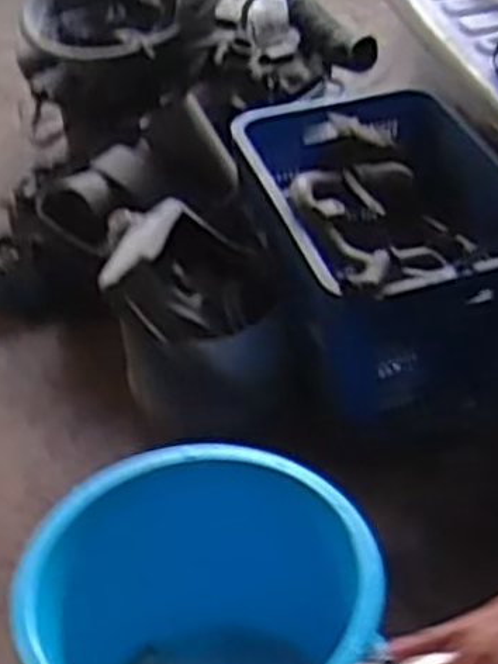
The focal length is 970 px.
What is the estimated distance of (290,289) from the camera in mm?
1455

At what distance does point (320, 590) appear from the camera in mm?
1178

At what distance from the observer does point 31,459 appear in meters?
1.61

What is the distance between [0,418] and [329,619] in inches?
30.35

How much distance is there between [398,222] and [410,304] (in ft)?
0.83

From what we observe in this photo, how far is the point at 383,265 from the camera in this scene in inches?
52.30

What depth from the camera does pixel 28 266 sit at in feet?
6.23

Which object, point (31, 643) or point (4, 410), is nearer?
point (31, 643)

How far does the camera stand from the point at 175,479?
1080 mm

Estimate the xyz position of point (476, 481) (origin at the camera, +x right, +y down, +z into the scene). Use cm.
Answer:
(36.3, 23.9, 151.4)

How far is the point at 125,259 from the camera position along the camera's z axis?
1469 millimetres

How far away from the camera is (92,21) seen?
2.14 meters

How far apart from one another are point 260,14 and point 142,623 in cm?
155.9

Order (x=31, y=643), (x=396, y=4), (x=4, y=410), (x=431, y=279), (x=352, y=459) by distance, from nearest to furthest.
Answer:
(x=31, y=643) < (x=431, y=279) < (x=352, y=459) < (x=4, y=410) < (x=396, y=4)

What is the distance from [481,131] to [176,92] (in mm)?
711

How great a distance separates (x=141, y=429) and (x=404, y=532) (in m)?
0.45

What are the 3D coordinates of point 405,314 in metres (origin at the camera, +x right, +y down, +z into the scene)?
(0.230, -0.025, 1.415)

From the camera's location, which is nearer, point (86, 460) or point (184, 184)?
point (86, 460)

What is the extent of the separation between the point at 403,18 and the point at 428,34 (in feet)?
0.39

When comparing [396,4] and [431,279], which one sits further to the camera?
[396,4]

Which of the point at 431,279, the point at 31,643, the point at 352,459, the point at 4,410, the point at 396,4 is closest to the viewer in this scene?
the point at 31,643

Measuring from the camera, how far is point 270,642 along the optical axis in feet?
3.94

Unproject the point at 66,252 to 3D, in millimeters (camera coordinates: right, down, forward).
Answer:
(-353, -152, 1925)
